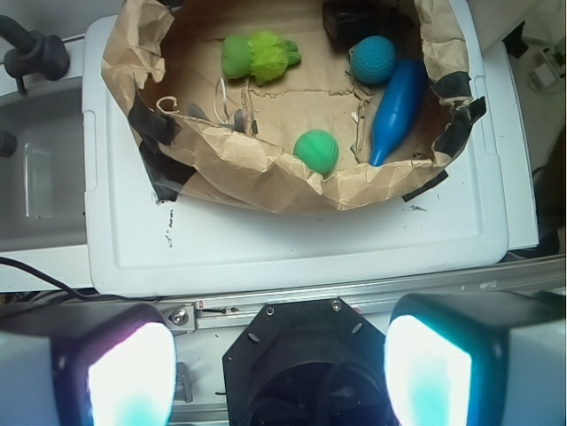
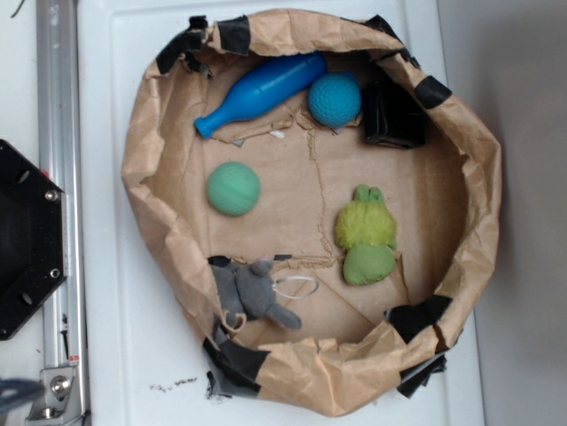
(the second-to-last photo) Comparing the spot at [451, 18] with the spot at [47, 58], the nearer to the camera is the spot at [451, 18].
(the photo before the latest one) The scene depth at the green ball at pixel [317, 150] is 268 mm.
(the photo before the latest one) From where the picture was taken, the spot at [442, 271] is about 279 mm away.
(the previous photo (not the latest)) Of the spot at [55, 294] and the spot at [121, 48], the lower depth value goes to the spot at [121, 48].
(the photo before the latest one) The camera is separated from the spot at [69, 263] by 278 mm.
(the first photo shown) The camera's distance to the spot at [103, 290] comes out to 274 mm.
